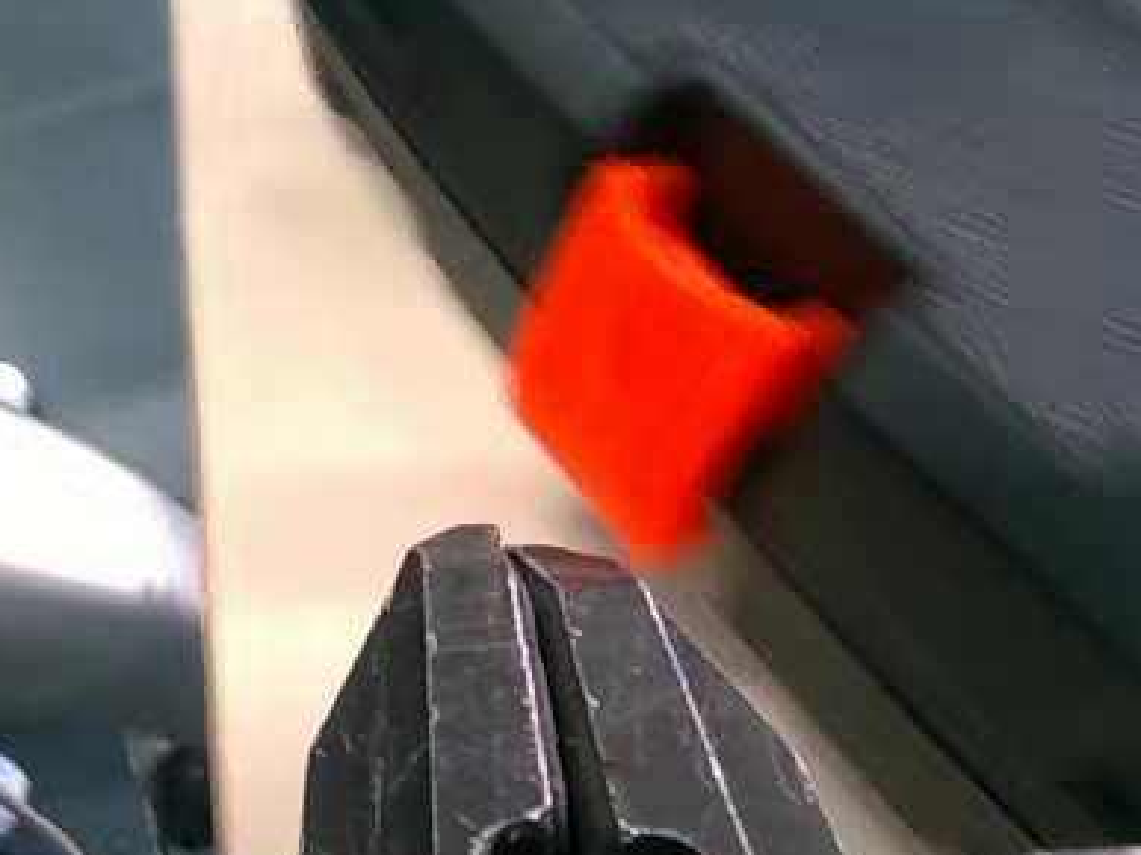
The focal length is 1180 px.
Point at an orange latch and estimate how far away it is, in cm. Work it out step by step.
Position in the image: (654, 368)
Edge pixels: (549, 254), (750, 447)
Size in pixels = sqrt((750 - 549)^2 + (447 - 254)^2) = 279 px
Physical size ≈ 2.9 cm
Depth = focal length * physical size / size in pixels = 1180 * 2.9 / 279 = 12.3 cm
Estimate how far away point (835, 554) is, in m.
0.117
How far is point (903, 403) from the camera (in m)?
0.107
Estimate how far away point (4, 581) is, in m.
0.375
